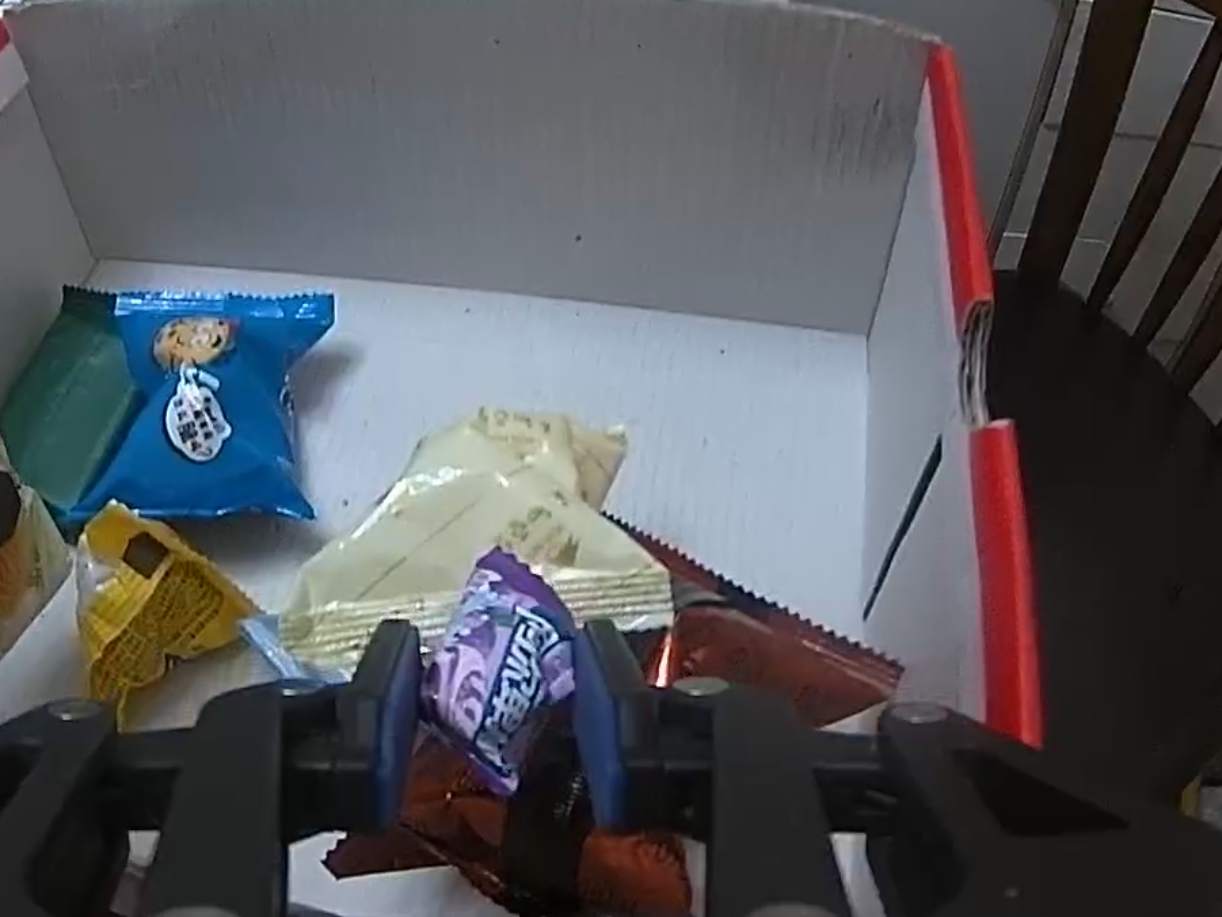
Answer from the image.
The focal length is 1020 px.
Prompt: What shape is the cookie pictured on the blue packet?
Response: Roughly round

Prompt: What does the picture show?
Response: A black gripper with blue pads holds a small purple wrapped candy over a white cardboard box containing several colourful snack packets.

Prompt: What's the minimum gripper opening that fits around the purple candy seen at column 501, row 678 in cm? Reply in plain English.
Response: A grasp on the purple candy seen at column 501, row 678 requires a jaw opening of about 1.8 centimetres.

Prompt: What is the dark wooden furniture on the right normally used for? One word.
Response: Sitting

